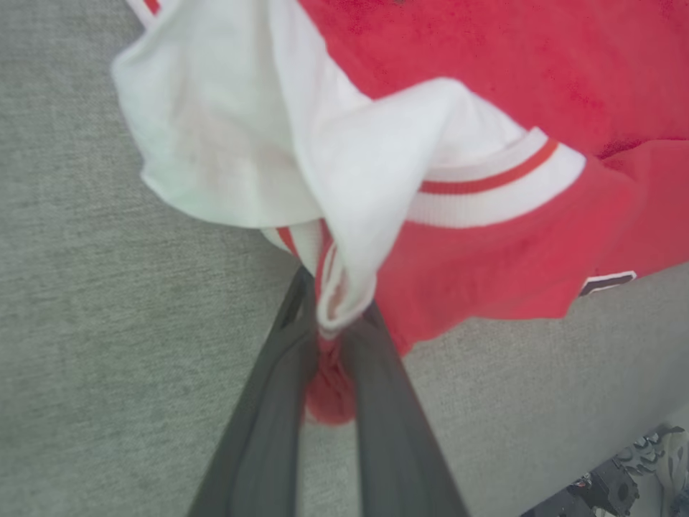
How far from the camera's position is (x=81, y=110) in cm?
11.1

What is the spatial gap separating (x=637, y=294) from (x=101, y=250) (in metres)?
0.27

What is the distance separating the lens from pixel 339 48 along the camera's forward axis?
0.13 metres

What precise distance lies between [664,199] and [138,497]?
0.965 ft

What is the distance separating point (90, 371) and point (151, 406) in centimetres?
2.2

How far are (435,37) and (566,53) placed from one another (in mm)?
83

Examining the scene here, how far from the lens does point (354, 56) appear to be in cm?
13.6

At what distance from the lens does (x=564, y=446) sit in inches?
7.56

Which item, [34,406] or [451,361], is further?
[451,361]

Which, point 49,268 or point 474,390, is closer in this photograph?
point 49,268

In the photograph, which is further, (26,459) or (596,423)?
(596,423)

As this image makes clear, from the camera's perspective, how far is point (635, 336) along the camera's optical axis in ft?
0.67

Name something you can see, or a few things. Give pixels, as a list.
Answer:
- shoe (667, 449)

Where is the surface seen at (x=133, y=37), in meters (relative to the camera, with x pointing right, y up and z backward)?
(-0.073, 0.076, -0.117)

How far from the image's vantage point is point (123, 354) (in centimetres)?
11.5

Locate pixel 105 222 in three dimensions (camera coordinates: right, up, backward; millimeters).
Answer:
(-78, 12, -113)

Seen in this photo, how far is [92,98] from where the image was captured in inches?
4.43

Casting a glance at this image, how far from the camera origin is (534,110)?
0.551ft
